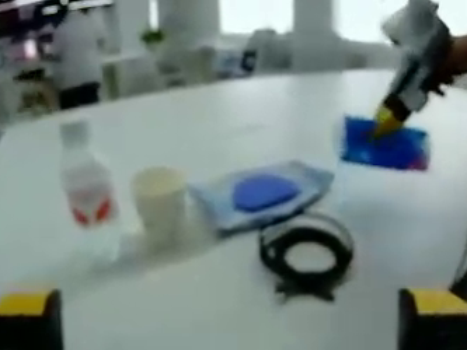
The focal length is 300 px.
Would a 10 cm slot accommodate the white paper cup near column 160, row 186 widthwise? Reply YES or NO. YES.
